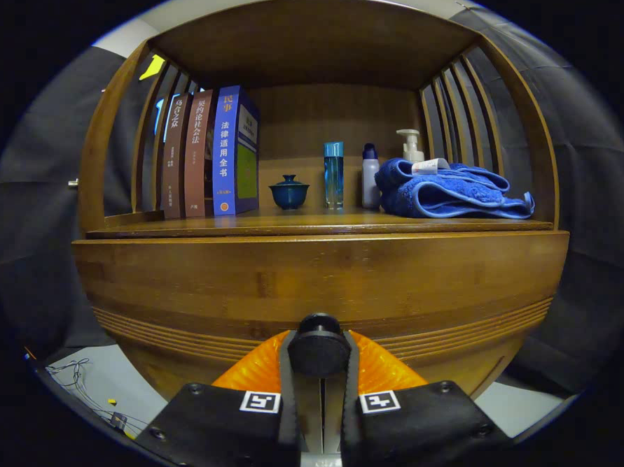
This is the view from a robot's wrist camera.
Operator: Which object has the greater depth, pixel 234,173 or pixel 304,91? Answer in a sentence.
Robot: The more distant is pixel 304,91.
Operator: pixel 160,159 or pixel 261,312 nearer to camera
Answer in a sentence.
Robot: The closer one is pixel 261,312.
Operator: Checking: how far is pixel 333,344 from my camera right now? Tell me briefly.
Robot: Approximately 0.108 metres.
